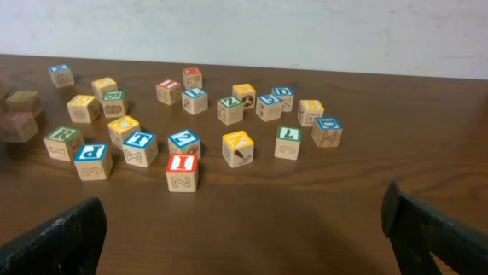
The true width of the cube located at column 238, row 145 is 4.0 cm.
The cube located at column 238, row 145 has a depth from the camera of 32.9 cm.
